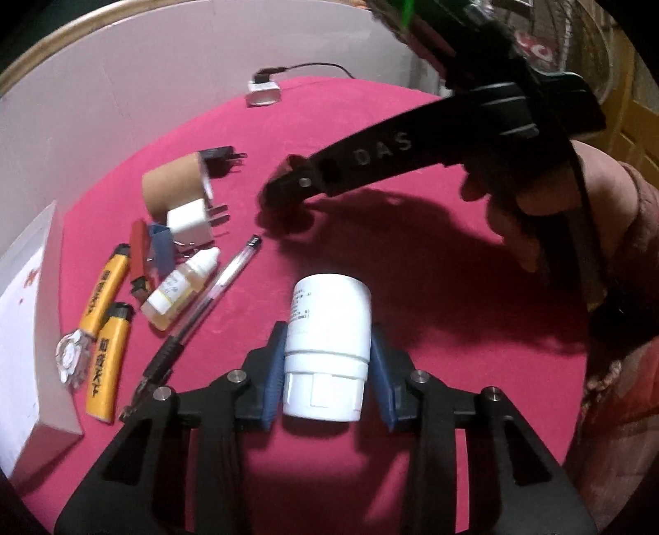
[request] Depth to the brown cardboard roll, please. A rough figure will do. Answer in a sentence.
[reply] The z-distance from the camera to the brown cardboard roll is 150 mm.
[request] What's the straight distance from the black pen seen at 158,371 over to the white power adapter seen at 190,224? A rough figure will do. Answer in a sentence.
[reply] Measured point to point, the black pen seen at 158,371 and the white power adapter seen at 190,224 are 93 mm apart.
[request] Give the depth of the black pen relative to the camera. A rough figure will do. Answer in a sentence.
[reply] Along the camera's viewing axis, the black pen is 106 mm out.
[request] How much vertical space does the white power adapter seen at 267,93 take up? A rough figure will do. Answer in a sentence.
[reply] As it sits, the white power adapter seen at 267,93 is 29 mm tall.
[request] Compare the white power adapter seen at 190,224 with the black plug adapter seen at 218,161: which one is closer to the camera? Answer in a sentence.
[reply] Of the white power adapter seen at 190,224 and the black plug adapter seen at 218,161, nearest the camera position is the white power adapter.
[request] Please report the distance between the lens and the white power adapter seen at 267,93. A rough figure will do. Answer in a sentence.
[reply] Along the camera's viewing axis, the white power adapter seen at 267,93 is 342 mm out.
